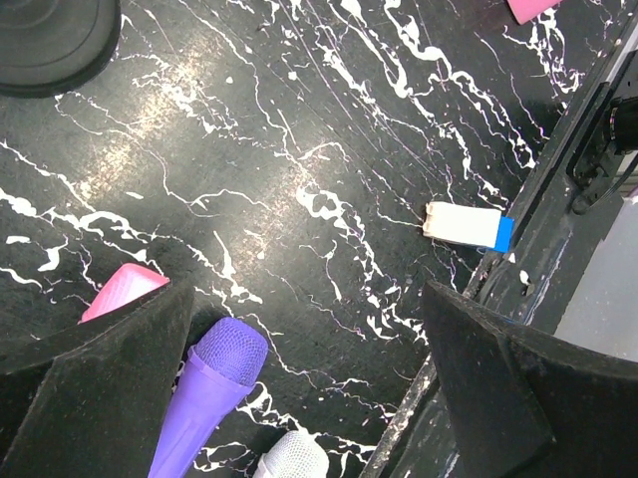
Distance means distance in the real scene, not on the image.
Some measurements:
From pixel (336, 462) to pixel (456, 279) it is 0.201 m.
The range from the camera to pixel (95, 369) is 0.082 m.
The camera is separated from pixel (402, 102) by 0.337 m.
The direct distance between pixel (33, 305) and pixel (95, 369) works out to 0.193 m.
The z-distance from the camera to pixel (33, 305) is 0.232 m.
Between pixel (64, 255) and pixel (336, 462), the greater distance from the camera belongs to pixel (336, 462).
